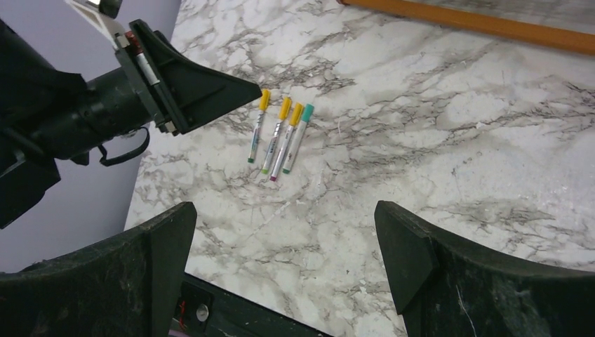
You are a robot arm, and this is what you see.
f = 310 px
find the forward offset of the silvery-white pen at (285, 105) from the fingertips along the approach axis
about 351 millimetres
